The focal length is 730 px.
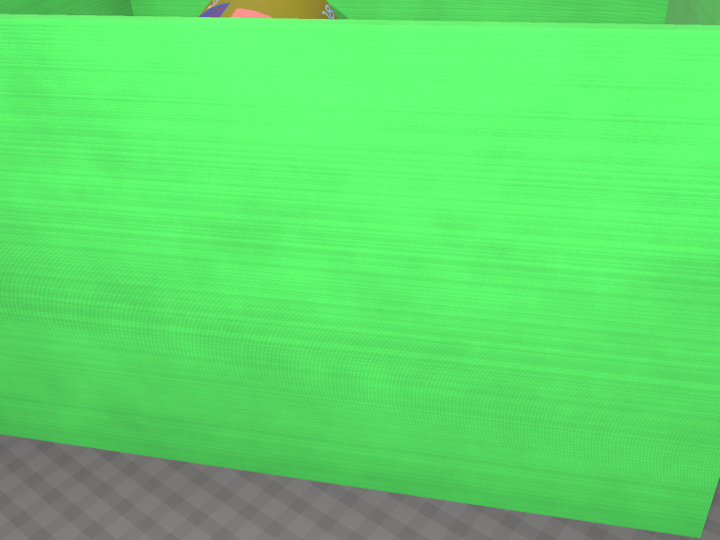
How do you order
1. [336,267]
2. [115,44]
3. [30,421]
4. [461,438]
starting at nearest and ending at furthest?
[115,44], [336,267], [461,438], [30,421]

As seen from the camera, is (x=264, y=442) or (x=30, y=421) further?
(x=30, y=421)

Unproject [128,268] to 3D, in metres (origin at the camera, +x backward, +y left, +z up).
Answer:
(-0.315, 0.100, 0.001)

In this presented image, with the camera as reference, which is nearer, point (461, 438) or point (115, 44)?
point (115, 44)

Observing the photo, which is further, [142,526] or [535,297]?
[142,526]

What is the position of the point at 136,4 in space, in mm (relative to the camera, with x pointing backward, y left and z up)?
(-561, 171, 203)

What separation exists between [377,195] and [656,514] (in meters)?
0.191

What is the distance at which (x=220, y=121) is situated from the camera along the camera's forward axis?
0.878 feet

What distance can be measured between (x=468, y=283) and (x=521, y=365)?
0.044 m

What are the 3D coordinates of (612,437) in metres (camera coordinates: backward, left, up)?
(-0.306, -0.105, -0.070)

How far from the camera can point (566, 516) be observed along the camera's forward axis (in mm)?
336

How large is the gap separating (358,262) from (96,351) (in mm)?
143

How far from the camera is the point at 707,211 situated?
24.6 centimetres

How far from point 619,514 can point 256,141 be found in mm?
228

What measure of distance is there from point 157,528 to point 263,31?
0.230 m

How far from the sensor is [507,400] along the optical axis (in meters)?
0.308

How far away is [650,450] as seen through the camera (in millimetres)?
305

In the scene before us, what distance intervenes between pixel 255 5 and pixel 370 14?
0.588 feet

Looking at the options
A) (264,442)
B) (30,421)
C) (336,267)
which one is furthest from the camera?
(30,421)

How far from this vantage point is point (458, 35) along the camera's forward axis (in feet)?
0.765

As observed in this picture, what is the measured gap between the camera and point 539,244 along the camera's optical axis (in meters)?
0.266

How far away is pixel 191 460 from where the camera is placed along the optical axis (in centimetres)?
37.4

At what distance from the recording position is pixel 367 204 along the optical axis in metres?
0.273
